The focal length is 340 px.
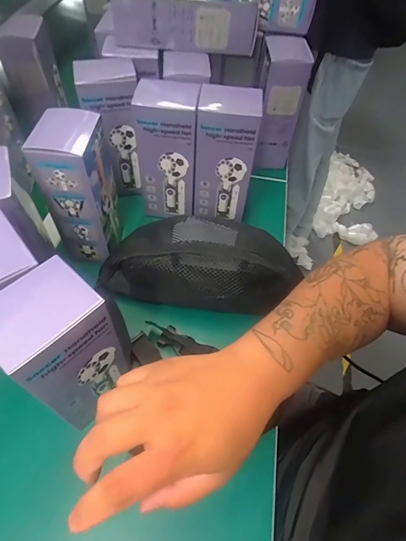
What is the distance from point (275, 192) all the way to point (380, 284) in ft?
1.12

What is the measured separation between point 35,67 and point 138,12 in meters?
0.21

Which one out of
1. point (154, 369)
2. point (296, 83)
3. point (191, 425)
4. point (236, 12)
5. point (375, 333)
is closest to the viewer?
point (191, 425)

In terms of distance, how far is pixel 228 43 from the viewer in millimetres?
487

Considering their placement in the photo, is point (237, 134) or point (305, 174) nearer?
point (237, 134)

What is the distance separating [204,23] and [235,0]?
4.7 centimetres

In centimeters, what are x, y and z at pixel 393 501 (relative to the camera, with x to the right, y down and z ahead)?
(12.8, 15.6, 23.1)

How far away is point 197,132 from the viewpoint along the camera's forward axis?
0.44m

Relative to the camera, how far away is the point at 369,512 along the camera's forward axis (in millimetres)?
244

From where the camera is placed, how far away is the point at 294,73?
0.52 meters

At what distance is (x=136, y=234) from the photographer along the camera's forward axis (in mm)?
505

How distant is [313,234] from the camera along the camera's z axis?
1.53 metres

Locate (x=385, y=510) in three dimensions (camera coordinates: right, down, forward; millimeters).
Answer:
(124, 163, 234)

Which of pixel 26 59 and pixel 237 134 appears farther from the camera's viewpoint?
pixel 26 59

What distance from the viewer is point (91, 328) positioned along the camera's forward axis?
27.1 centimetres

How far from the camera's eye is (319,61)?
74.8 centimetres

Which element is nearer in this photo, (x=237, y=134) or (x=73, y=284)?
(x=73, y=284)

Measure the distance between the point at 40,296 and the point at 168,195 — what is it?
1.023ft

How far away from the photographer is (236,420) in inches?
10.14

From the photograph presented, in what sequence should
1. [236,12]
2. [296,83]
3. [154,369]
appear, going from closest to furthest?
[154,369], [236,12], [296,83]

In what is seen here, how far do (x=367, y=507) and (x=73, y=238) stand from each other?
427mm

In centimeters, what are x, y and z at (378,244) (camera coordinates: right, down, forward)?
(19.5, -2.9, 38.1)

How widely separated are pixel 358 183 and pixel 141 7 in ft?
5.04
